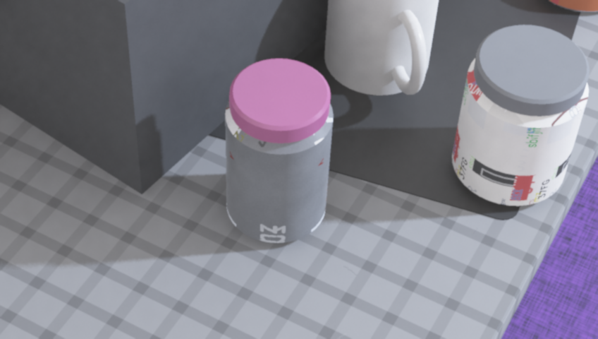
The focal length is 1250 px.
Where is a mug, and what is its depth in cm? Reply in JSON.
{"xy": [379, 44], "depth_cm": 87.9}
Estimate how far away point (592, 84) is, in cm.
93.4
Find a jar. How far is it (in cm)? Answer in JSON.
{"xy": [278, 150], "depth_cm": 75.2}
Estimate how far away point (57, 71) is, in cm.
81.6
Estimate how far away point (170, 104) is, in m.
0.819
